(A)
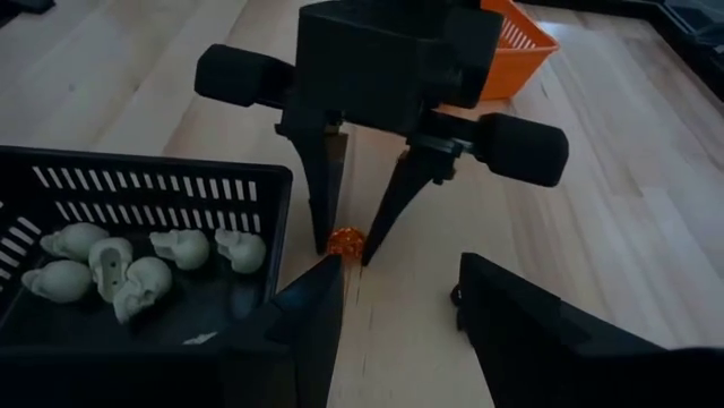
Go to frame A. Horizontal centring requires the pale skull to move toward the right.
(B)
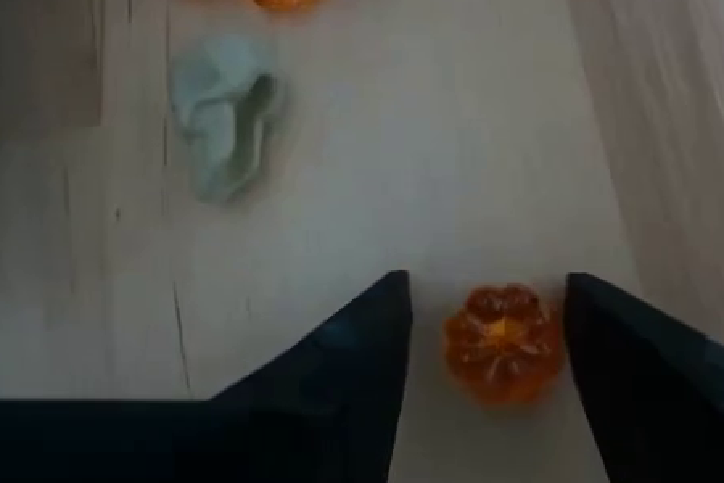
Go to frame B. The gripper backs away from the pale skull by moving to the right.
